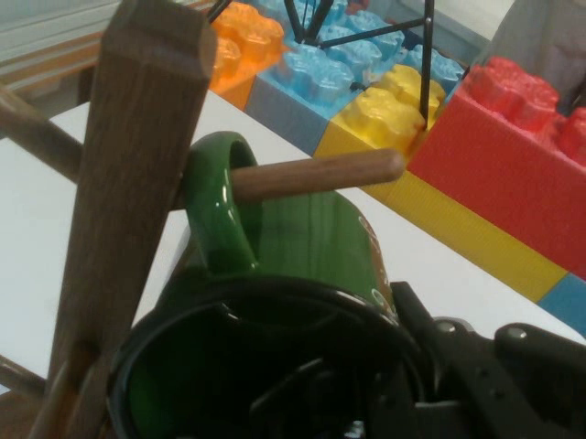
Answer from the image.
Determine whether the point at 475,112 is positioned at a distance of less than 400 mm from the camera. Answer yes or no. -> No.
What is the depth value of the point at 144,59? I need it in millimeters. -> ~113 mm.
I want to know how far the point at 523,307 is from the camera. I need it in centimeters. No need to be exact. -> ~60 cm.
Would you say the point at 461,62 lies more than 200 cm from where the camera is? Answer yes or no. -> No.
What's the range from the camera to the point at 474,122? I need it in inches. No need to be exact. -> ~32 in.
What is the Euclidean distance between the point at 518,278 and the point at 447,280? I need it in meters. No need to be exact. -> ~0.37 m.
